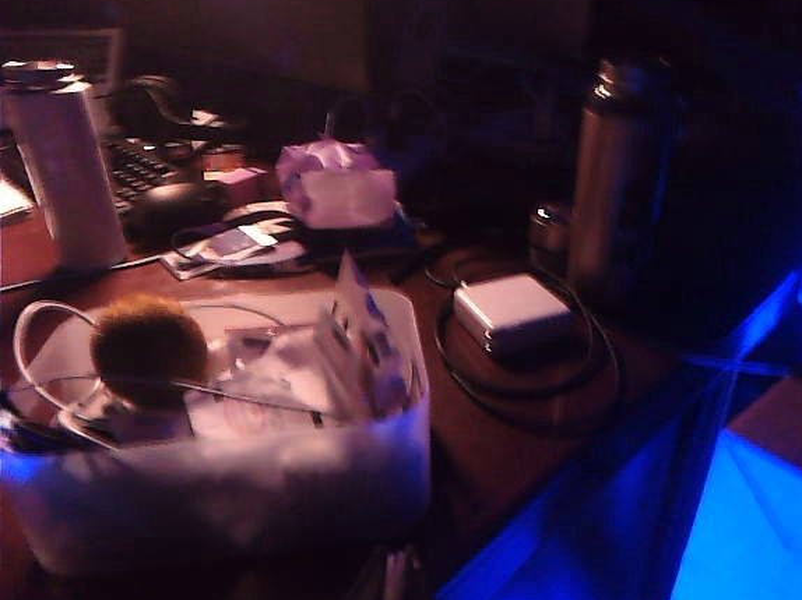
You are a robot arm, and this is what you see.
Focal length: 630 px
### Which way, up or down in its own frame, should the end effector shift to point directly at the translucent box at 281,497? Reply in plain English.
In the gripper's own frame, pointing straight at the translucent box at 281,497 requires the gripper to move down.

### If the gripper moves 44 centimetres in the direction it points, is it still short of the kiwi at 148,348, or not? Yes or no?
No.

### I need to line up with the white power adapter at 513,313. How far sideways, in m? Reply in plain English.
Seen from the wrist camera, the white power adapter at 513,313 is offset from the fingertips by 0.050 metres to the right.

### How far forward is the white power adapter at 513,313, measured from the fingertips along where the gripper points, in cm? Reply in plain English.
Along the tool axis, the white power adapter at 513,313 sits beyond the tool tip by 39.2 centimetres.

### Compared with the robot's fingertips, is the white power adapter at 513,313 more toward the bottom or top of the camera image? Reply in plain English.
The white power adapter at 513,313 is closer to the top edge than the robot's fingertips.

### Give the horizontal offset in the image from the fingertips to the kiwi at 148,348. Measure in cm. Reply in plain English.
The off-center distance of the kiwi at 148,348 from the gripper centerline is 16.5 centimetres to the left.

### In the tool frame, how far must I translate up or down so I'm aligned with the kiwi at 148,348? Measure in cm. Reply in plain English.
The up/down offset of the kiwi at 148,348 from the tool axis, in gripper coordinates, is 11.9 centimetres down.

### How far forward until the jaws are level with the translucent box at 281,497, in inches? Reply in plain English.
Moving straight along its axis, the tool tip reaches the level of the translucent box at 281,497 after 6.7 inches.

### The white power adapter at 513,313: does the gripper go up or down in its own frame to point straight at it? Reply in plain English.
For pointing at the white power adapter at 513,313, the required vertical shift in the gripper's frame is down.

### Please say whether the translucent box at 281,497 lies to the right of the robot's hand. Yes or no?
No.

